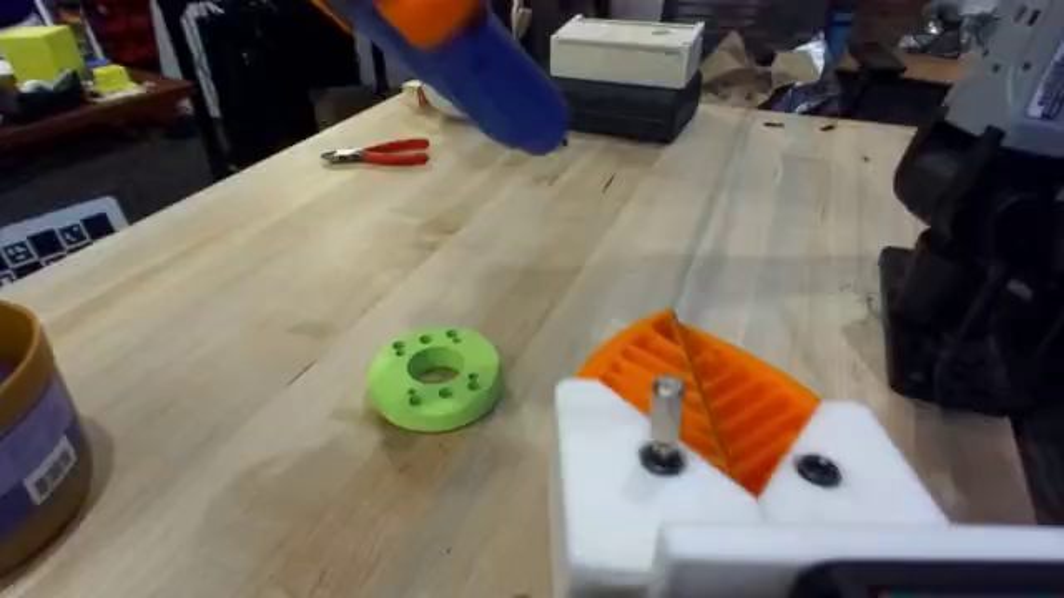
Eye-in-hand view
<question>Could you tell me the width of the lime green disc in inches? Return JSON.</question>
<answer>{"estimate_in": 3.4}</answer>
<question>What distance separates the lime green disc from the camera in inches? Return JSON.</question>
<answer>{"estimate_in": 16.5}</answer>
